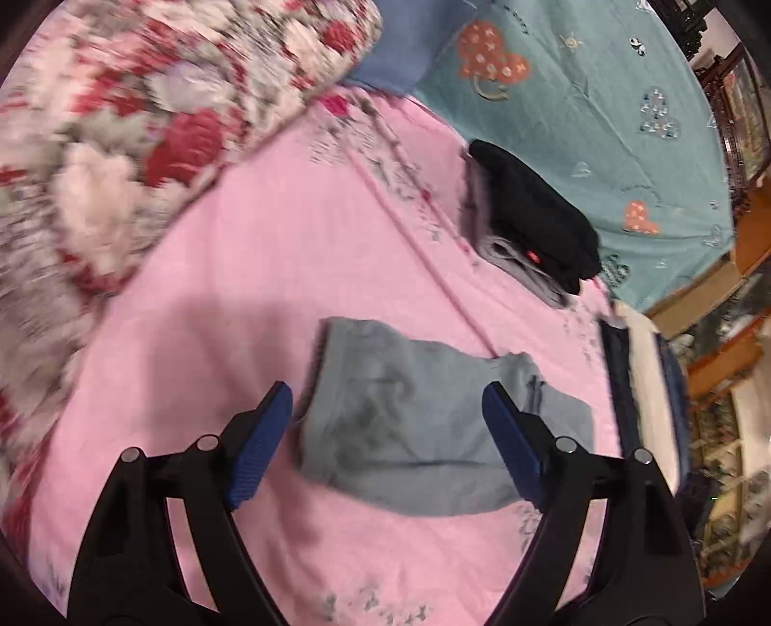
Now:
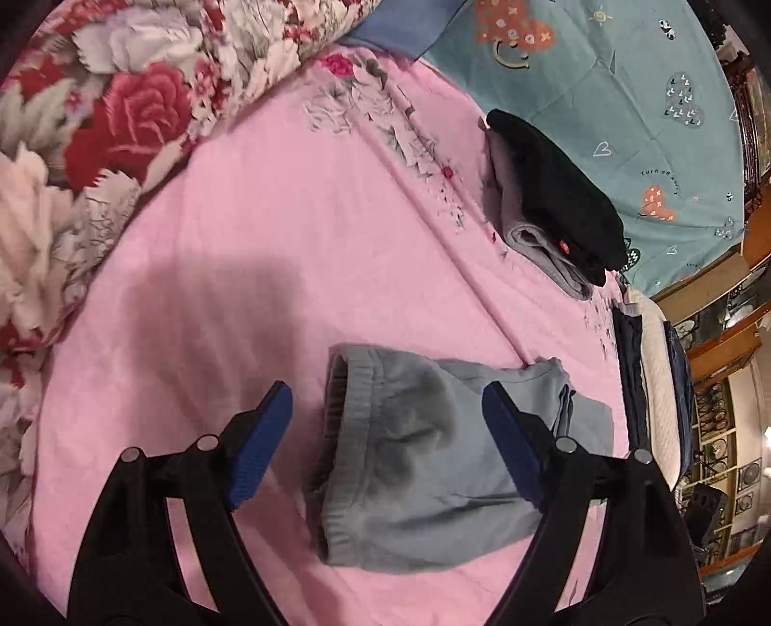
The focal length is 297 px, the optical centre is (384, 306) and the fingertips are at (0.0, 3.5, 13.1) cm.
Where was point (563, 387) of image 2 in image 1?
[531, 377]
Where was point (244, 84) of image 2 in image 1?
[261, 124]
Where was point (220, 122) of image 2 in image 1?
[243, 152]
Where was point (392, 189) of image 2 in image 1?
[376, 209]
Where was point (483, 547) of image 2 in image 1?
[449, 504]
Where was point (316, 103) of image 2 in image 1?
[315, 138]
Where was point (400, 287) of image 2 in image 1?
[380, 283]
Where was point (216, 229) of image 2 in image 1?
[236, 233]
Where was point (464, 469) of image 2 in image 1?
[429, 428]
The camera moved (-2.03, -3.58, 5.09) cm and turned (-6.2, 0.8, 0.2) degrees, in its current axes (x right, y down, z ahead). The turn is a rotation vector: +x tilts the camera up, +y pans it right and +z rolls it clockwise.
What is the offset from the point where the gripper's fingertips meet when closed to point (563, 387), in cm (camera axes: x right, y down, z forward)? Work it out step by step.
Same point in image 1: (531, 377)
Lens distortion: too large to triangulate
Depth ≈ 26.7 cm
Right of the camera ≈ 19.2 cm
Down from the camera ≈ 8.8 cm
Offset = (right, down, depth) − fingertips = (19.2, 8.8, 26.7) − (0.0, 3.5, 13.1) = (19.2, 5.3, 13.6) cm
Is that point where the fingertips would close? no
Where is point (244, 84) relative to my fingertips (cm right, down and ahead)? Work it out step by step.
Same point in image 1: (261, 124)
Lens distortion: too large to triangulate
Depth ≈ 13.9 cm
Right of the camera ≈ -9.3 cm
Down from the camera ≈ -14.7 cm
Offset = (right, down, depth) − fingertips = (-9.3, -14.7, 13.9) − (0.0, 3.5, 13.1) = (-9.3, -18.2, 0.8) cm
Is that point where the fingertips would close? no
